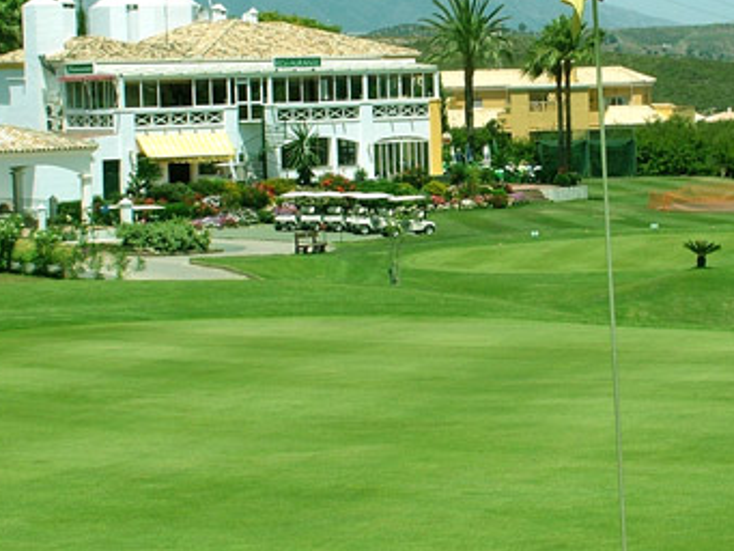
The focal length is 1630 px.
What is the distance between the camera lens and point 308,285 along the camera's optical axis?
4039 centimetres

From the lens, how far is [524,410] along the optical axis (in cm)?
1921

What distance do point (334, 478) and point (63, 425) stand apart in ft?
15.9

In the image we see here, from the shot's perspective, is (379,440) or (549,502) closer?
(549,502)

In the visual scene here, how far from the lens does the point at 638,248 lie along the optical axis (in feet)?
200

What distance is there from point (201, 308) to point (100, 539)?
21265 mm

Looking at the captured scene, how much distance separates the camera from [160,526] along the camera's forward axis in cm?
1369

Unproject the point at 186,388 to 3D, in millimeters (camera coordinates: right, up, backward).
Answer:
(-2380, -1492, -21762)

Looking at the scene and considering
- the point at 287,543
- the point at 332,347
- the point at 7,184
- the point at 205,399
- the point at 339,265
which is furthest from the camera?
the point at 7,184

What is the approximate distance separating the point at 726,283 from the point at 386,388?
25.6 m

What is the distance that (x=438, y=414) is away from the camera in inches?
749

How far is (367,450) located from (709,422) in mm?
3900

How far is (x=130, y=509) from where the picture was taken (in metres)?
14.4

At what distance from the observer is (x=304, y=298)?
36.5 meters

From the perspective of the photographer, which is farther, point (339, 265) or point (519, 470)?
point (339, 265)

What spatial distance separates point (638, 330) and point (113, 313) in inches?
412

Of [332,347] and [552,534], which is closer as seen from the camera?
[552,534]

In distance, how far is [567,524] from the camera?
13.3 m

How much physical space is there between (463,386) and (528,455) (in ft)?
17.4

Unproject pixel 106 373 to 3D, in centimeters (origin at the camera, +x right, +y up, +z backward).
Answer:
(-369, -139, -2346)

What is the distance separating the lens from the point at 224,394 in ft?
69.4

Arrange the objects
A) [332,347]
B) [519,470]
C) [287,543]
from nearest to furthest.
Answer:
[287,543] < [519,470] < [332,347]

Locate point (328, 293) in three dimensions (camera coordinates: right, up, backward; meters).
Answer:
(-0.88, -0.42, -37.66)
